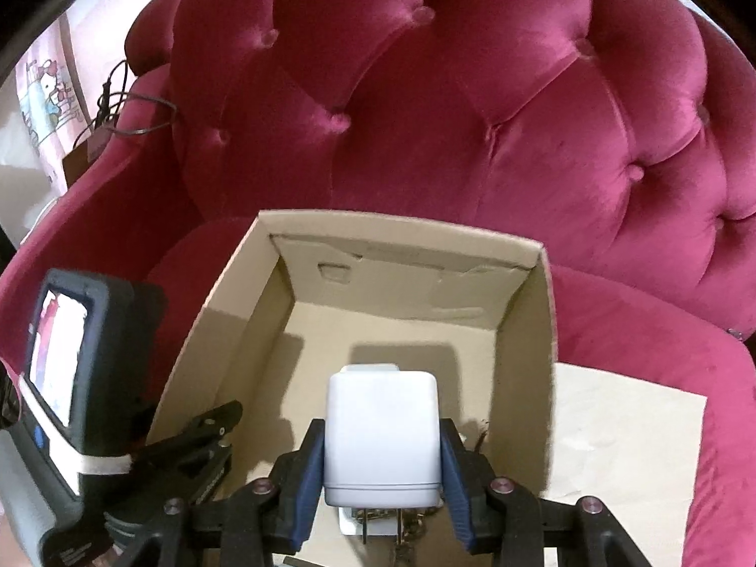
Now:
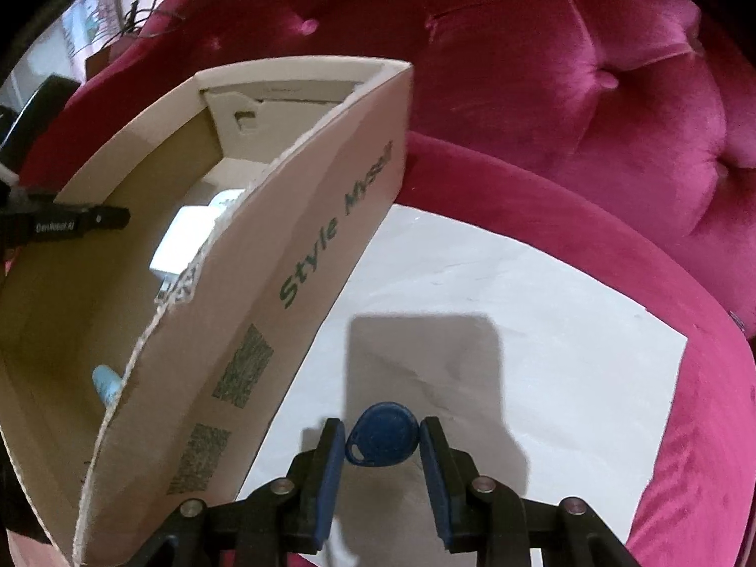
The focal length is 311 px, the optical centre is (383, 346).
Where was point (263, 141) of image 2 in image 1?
[356, 293]
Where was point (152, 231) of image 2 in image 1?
[253, 406]
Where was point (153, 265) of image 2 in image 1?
[339, 484]
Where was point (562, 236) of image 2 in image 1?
[617, 341]
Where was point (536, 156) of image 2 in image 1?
[579, 256]
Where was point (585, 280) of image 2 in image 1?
[639, 379]
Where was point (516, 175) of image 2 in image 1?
[570, 283]
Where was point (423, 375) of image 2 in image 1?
hidden
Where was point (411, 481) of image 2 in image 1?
hidden
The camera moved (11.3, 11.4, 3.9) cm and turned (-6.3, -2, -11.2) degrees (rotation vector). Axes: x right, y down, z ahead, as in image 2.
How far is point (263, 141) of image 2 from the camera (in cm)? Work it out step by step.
Match in image 1: (356, 293)
Lens distortion: too large to triangulate
Depth by eye ≈ 23.2 cm
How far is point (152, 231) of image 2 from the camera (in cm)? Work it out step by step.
Match in image 1: (253, 406)
Lens distortion: too large to triangulate
Depth by eye ≈ 22.6 cm
